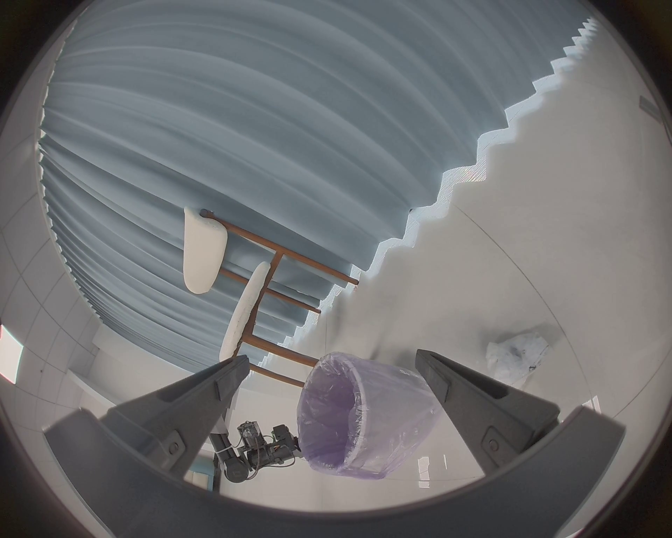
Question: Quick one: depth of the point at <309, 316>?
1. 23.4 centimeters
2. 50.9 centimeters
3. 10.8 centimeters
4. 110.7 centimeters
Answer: 4

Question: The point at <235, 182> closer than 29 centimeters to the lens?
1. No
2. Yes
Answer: 1

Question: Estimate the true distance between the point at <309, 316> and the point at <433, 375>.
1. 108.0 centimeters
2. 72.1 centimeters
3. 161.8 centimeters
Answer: 1

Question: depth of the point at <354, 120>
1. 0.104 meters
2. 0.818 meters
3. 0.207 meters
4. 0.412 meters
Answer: 4

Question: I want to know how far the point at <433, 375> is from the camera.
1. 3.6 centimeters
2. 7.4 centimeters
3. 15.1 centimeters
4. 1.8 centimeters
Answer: 2

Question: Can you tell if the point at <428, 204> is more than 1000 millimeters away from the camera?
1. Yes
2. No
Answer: 2

